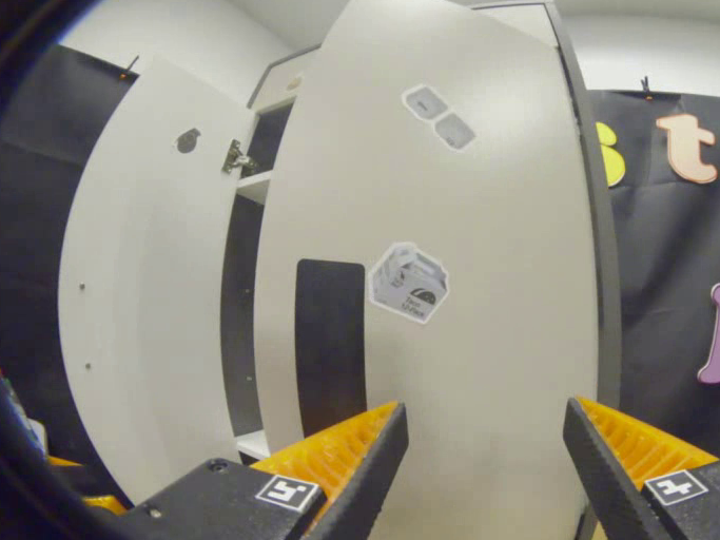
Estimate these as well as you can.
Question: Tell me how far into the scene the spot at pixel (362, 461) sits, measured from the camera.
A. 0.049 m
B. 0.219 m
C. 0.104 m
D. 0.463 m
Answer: C. 0.104 m

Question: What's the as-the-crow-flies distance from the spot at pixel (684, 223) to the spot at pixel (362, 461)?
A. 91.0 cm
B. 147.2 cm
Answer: A. 91.0 cm

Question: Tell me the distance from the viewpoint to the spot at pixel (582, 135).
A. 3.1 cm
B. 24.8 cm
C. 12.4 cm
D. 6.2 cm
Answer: B. 24.8 cm

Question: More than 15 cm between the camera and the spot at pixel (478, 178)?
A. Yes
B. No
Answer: A. Yes

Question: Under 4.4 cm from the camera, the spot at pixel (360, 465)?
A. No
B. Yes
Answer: A. No

